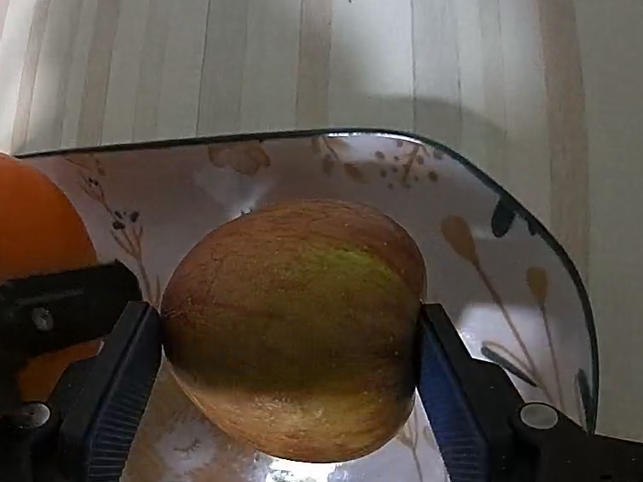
How far back from the lens is the brown apple? Tell me briefly.
Depth: 97 millimetres.
Let's figure out how wide the brown apple is. Tell me briefly.
roughly 53 millimetres
